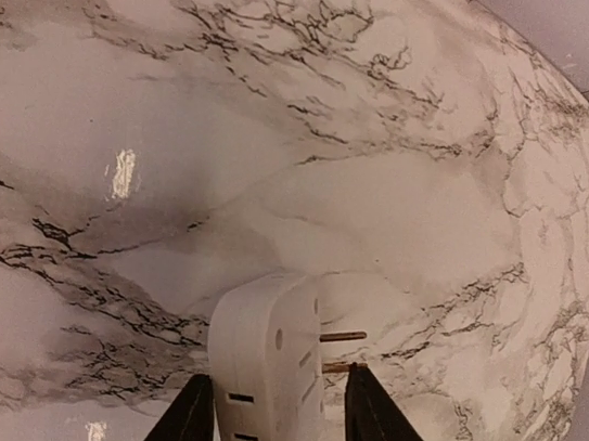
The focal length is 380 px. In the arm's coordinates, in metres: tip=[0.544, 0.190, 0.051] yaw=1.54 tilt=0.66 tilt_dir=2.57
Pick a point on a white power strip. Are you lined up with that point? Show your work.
White power strip: pixel (265, 361)
Going straight down, the gripper lands at: (276, 390)
Offset right in the picture ~ -0.005 m
Offset up in the picture ~ 0.013 m
Picture right, in the arm's axes = (cos(yaw), sin(yaw)) = (cos(1.54), sin(1.54)) = (0.031, 1.000)
Picture up, in the arm's axes = (-sin(yaw), cos(yaw)) = (-1.000, 0.031)
Move = offset right * picture right + offset up * picture up = -0.005 * (0.031, 1.000) + 0.013 * (-1.000, 0.031) = (-0.013, -0.005) m
Goal = tip + move = (0.544, 0.190) + (-0.013, -0.005) = (0.531, 0.185) m
Length of the move = sqrt((-0.013)**2 + (-0.005)**2) = 0.014 m
Lined up (within 0.02 m)? 0.014 < 0.02, so yes
